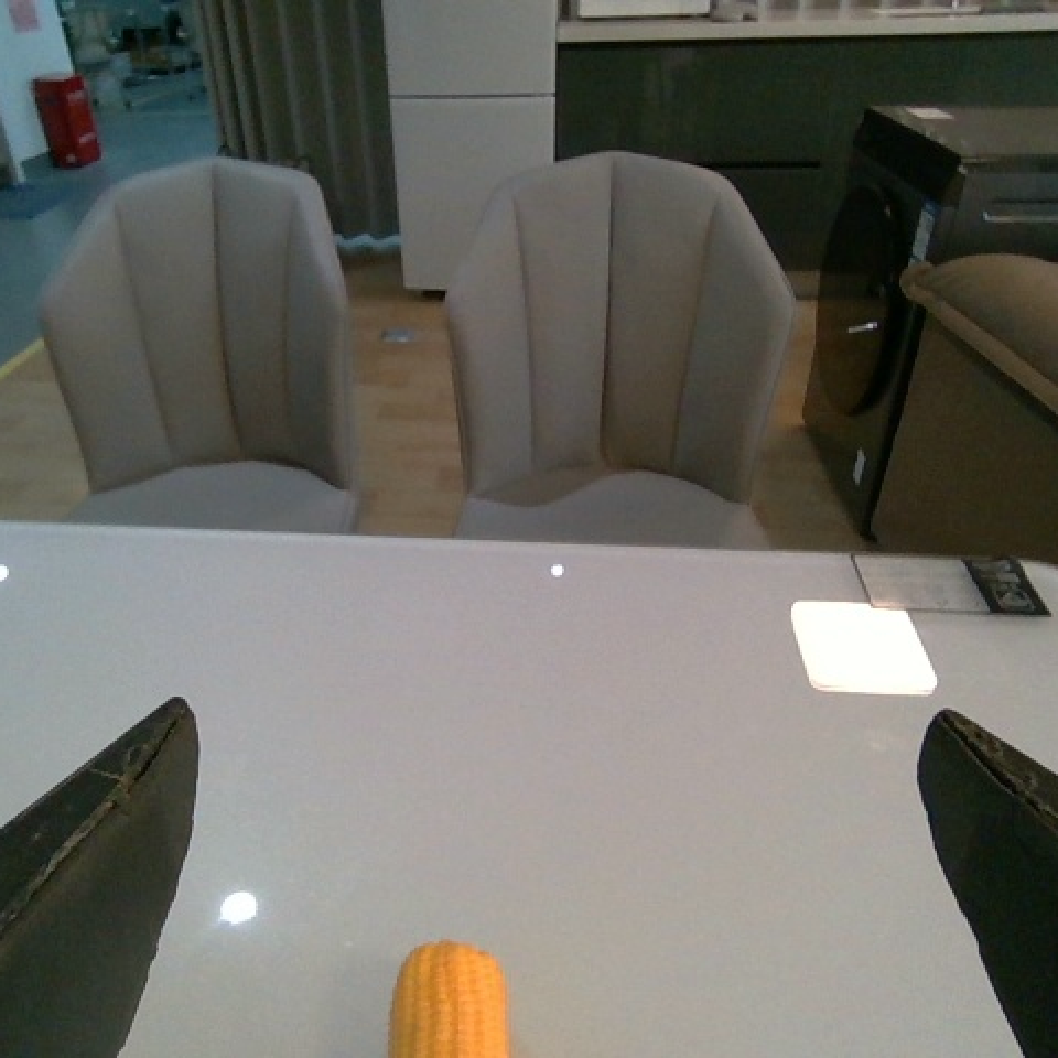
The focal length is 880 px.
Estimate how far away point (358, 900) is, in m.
0.47
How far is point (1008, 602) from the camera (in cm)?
68.3
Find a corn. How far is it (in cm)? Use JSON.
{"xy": [448, 1001], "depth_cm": 35.6}
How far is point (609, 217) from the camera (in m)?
1.11
